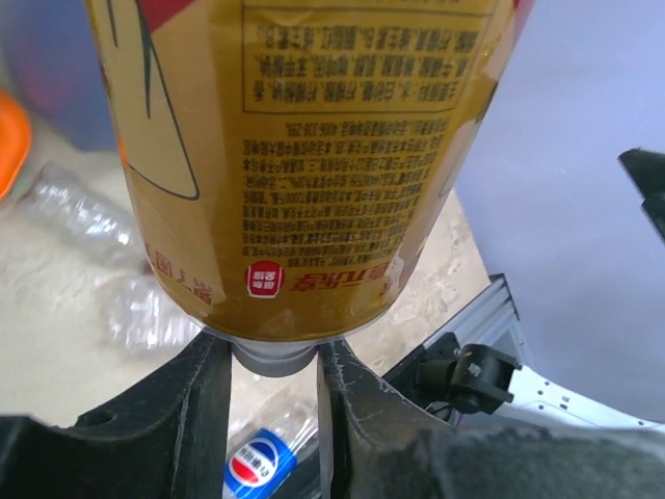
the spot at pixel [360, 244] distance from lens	7.9 cm
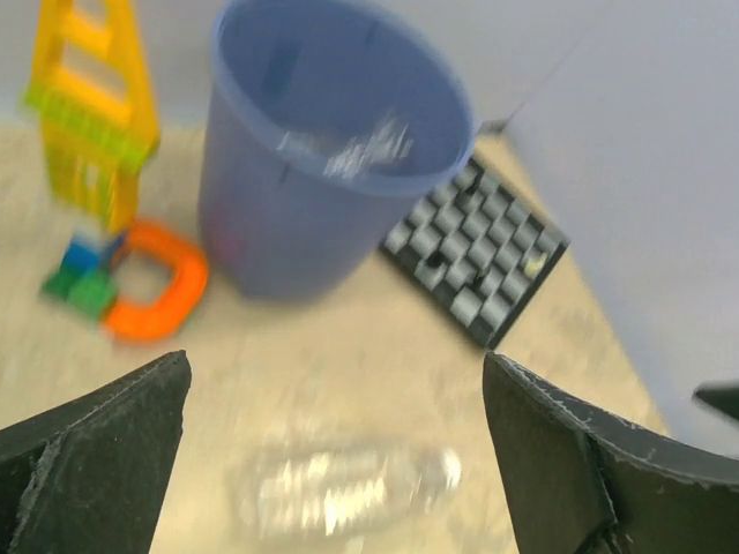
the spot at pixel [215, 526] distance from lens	46.2 cm
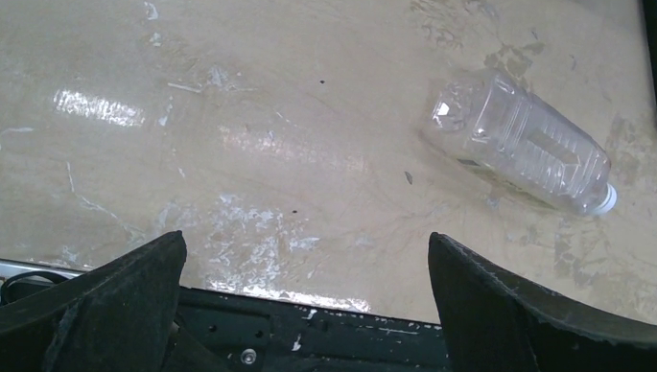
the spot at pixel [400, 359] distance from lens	41.9 cm
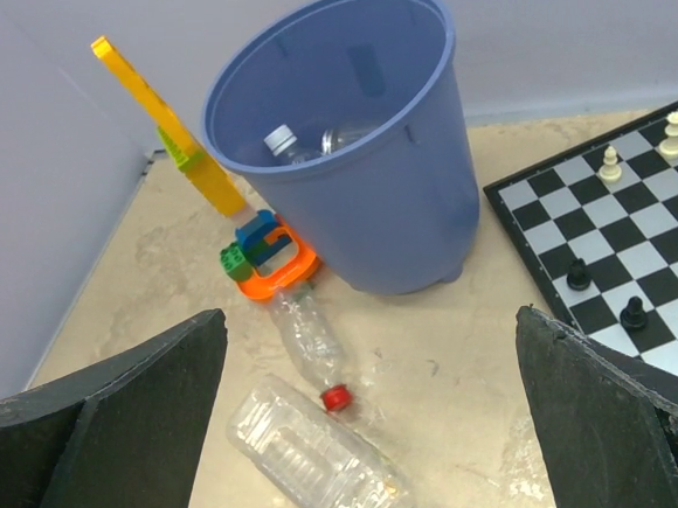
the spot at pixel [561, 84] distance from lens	66.0 cm
